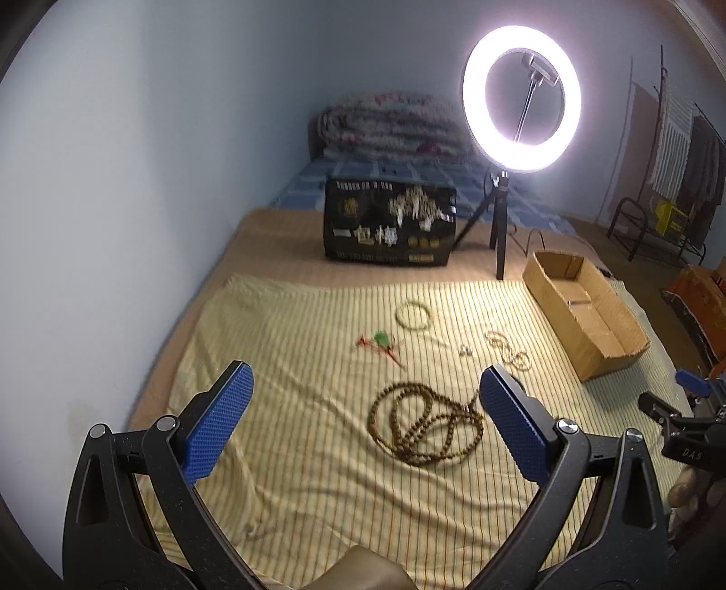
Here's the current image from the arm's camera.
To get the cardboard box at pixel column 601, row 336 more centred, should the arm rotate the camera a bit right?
yes

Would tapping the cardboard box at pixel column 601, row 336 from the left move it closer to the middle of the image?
no

